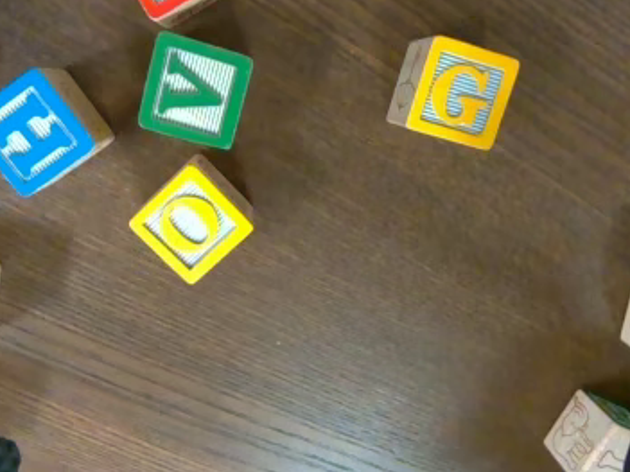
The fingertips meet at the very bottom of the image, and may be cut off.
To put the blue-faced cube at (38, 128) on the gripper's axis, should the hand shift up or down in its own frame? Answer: up
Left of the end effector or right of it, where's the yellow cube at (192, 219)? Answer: left
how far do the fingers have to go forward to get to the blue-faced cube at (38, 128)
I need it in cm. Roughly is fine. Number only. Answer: 11
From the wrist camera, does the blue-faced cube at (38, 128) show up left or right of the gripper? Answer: left
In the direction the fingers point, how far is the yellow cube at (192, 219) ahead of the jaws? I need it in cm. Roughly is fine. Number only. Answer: 11
